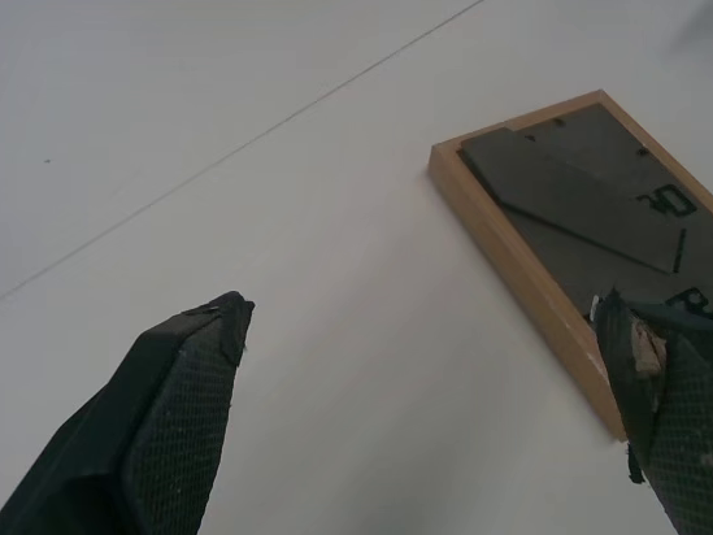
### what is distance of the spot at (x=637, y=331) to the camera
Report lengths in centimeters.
8.2 centimeters from the camera.

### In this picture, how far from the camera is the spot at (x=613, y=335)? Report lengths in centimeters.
Approximately 9.1 centimeters.

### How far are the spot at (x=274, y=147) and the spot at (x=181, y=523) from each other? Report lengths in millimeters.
That's roughly 245 millimeters.

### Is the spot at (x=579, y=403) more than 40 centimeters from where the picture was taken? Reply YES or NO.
NO

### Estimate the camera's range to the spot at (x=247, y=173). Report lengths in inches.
The camera is 11.2 inches from the spot at (x=247, y=173).

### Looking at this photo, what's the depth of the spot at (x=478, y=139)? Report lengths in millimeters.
It's roughly 259 millimeters from the lens.

